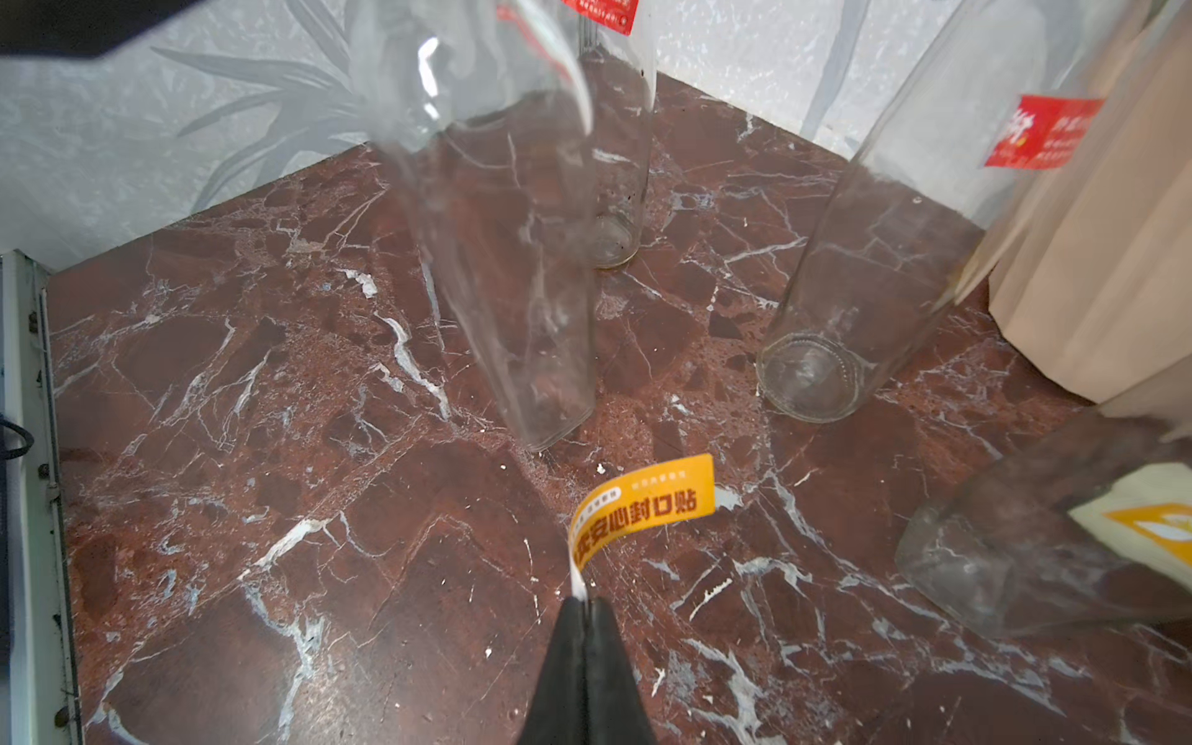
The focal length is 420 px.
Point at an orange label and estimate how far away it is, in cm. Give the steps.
Position in the image: (645, 509)
Edges: (569, 538), (713, 473)
Size in the image = √((713 − 569)² + (538 − 473)²) = 158 px
True size ≈ 4.6 cm
Distance from the camera = focal length × true size / size in the image = 420 × 4.6 / 158 = 12.2 cm
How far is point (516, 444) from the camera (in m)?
0.287
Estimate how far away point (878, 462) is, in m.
0.270
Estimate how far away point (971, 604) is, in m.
0.226
